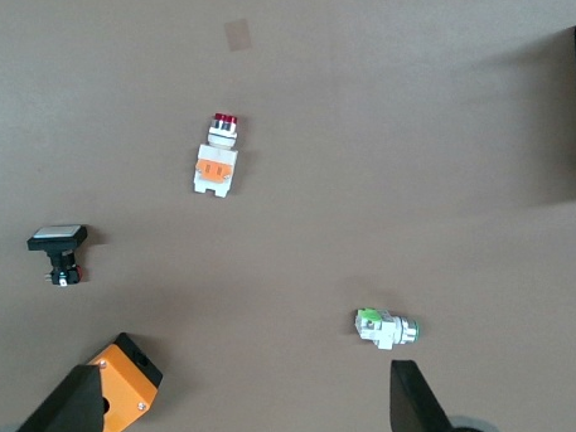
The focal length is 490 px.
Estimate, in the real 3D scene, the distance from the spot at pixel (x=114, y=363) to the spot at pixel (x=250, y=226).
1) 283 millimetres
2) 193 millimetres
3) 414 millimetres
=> 2
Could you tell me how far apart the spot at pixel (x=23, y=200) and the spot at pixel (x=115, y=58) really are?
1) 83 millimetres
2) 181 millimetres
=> 2
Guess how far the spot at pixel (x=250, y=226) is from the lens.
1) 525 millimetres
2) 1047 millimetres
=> 1
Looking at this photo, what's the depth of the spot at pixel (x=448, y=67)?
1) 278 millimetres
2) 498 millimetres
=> 2
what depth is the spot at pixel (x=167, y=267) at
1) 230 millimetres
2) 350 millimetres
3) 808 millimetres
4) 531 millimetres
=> 4
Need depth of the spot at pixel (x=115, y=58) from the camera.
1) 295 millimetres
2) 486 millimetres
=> 2
